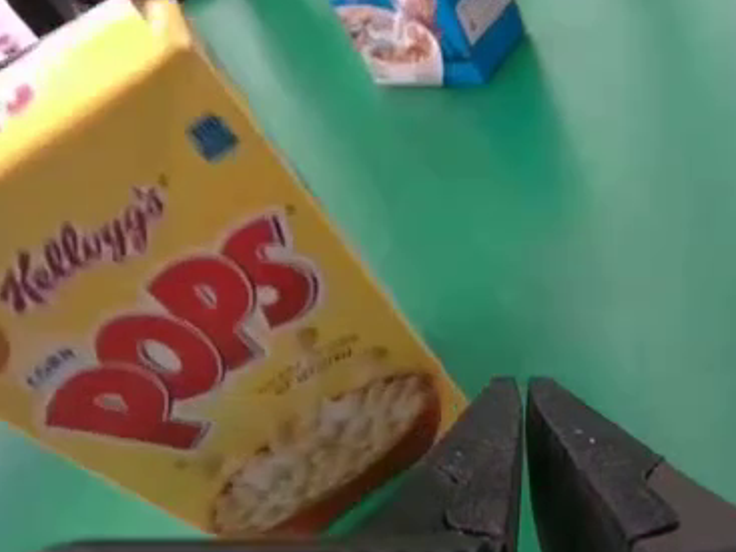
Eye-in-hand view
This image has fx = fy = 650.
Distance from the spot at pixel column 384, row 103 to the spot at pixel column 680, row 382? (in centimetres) 22.5 centimetres
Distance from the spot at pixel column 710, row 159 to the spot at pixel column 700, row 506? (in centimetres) 18.0 centimetres
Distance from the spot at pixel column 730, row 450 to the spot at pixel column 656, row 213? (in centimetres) 8.7 centimetres
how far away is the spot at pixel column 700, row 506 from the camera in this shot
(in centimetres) 5.9 centimetres
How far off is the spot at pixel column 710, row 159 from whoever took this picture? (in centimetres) 20.6 centimetres
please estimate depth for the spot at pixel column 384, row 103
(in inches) 13.3 inches
